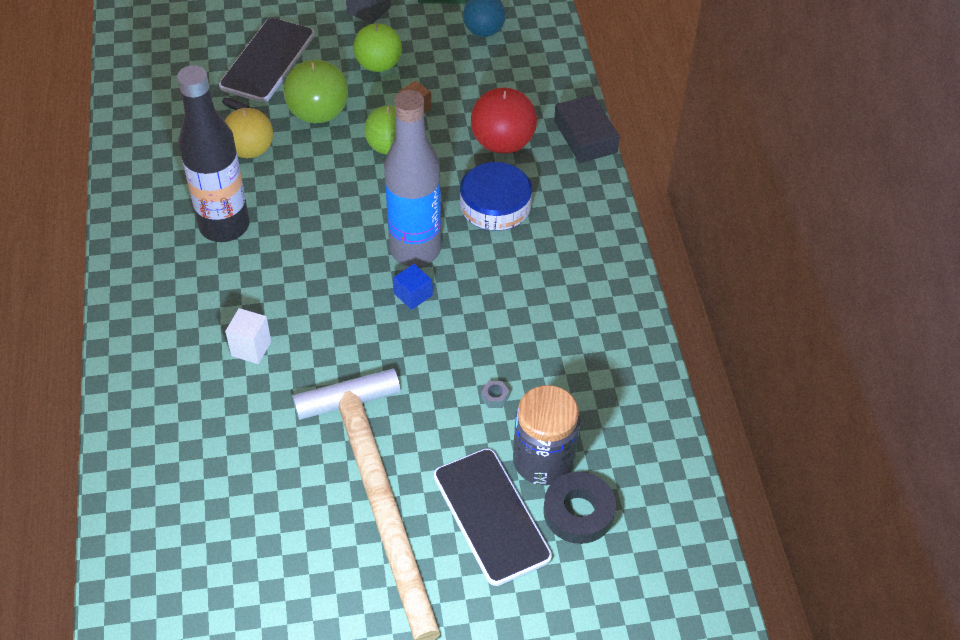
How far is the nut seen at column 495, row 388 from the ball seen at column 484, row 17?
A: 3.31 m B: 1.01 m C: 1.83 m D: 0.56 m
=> D: 0.56 m
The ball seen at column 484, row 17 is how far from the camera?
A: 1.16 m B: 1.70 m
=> B: 1.70 m
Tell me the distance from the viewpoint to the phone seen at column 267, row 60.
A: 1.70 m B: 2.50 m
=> A: 1.70 m
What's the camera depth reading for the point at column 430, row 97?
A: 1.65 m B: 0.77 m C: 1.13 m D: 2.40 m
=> A: 1.65 m
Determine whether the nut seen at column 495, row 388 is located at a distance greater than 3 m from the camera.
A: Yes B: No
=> B: No
